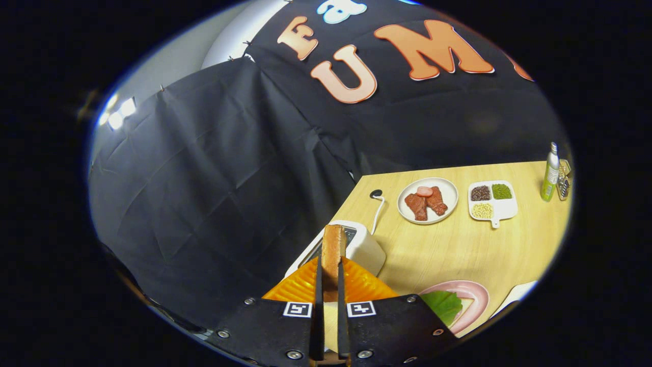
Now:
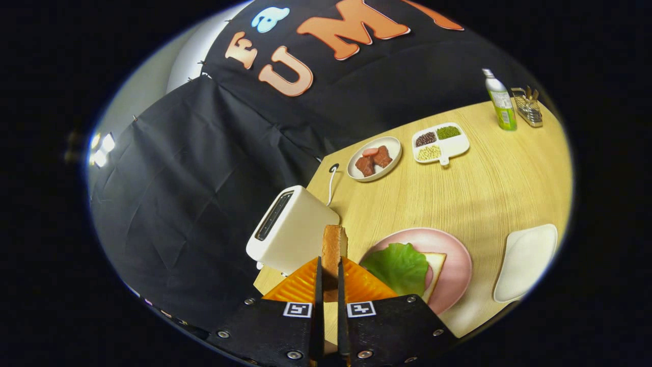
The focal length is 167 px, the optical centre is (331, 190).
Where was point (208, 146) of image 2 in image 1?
[238, 136]
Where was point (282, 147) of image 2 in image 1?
[317, 153]
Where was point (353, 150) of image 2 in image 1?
[399, 180]
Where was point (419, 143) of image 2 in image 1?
[475, 196]
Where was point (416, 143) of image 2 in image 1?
[472, 196]
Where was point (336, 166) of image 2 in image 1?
[378, 192]
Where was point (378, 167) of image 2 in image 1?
[430, 211]
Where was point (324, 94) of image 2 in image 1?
[382, 109]
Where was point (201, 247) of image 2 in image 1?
[207, 245]
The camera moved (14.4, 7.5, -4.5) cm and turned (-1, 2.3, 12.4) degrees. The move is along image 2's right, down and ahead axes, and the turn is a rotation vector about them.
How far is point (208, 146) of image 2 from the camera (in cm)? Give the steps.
Same point in image 1: (238, 136)
Lens distortion: too large to triangulate
Depth by eye ≈ 76.9 cm
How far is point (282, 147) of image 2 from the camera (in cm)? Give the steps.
Same point in image 1: (317, 153)
Lens distortion: too large to triangulate
Depth by eye ≈ 104.4 cm
